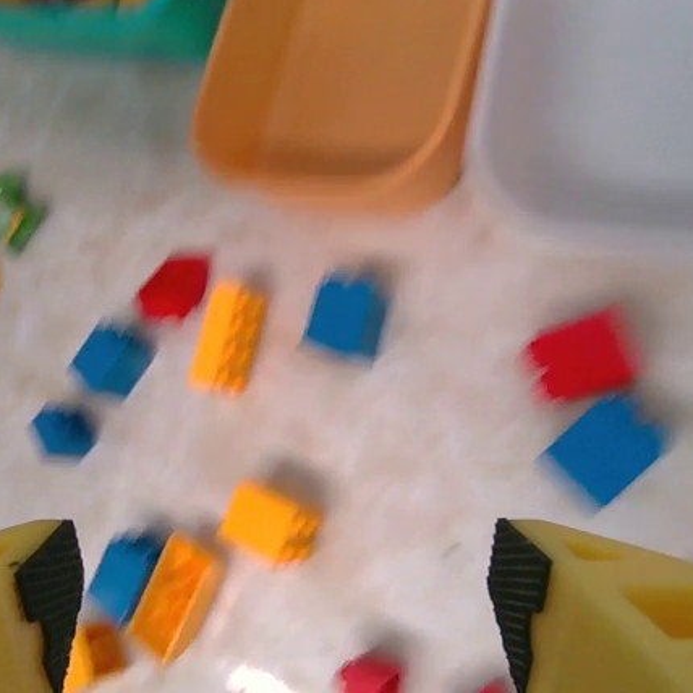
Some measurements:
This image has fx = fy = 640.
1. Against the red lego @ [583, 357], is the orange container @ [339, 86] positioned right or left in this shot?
Left.
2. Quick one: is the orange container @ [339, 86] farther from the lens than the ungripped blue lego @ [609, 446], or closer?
Farther.
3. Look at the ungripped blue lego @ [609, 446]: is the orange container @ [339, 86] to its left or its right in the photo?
Left.
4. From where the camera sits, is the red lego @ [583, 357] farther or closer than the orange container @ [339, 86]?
Closer.
